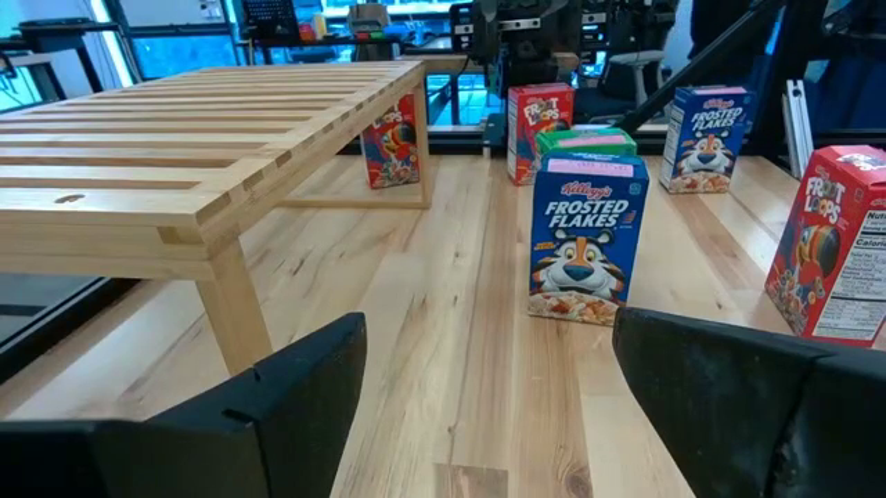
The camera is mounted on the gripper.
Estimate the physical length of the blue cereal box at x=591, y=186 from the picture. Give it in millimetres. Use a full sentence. Measured end to end, the blue cereal box at x=591, y=186 is approximately 131 mm.
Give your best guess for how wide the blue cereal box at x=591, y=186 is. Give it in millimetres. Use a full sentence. The width of the blue cereal box at x=591, y=186 is 76 mm.
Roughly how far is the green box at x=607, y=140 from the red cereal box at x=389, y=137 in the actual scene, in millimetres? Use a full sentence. The red cereal box at x=389, y=137 lies at a distance from the green box at x=607, y=140 of about 332 mm.
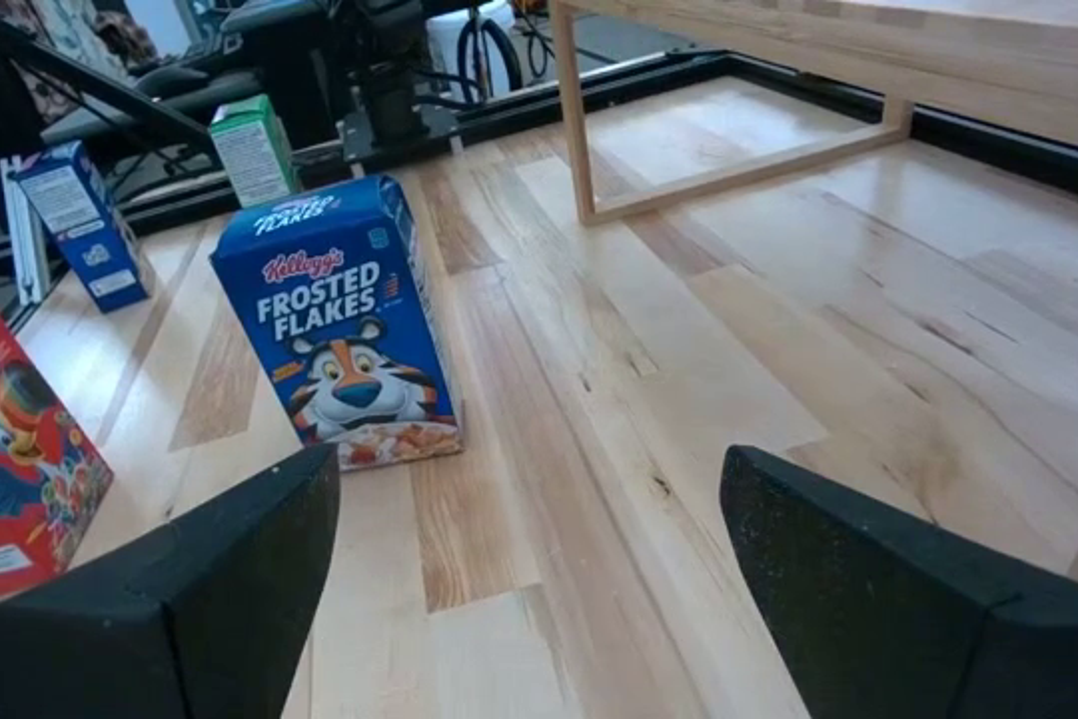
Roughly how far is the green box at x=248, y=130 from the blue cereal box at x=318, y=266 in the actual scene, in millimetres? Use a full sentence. The blue cereal box at x=318, y=266 lies at a distance from the green box at x=248, y=130 of about 280 mm.
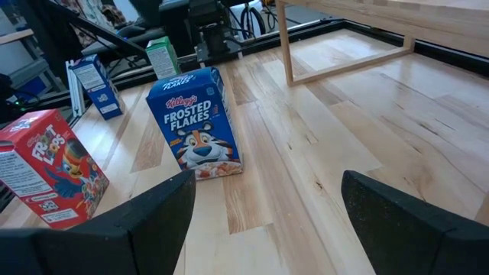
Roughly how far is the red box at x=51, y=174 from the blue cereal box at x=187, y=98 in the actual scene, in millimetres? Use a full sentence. The blue cereal box at x=187, y=98 lies at a distance from the red box at x=51, y=174 of about 165 mm.
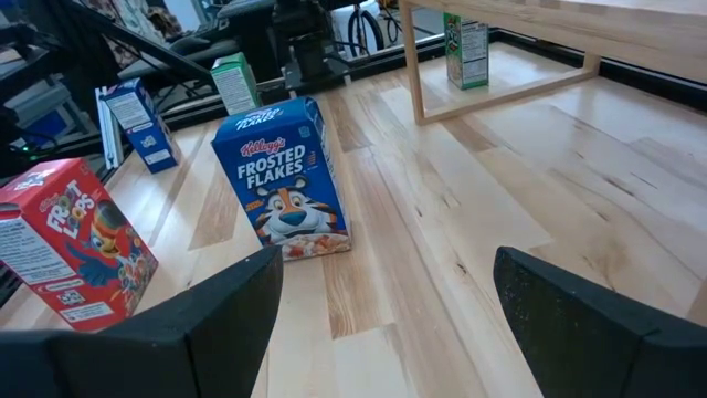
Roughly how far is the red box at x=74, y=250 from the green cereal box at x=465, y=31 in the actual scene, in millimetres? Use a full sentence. The green cereal box at x=465, y=31 lies at a distance from the red box at x=74, y=250 of about 510 mm.
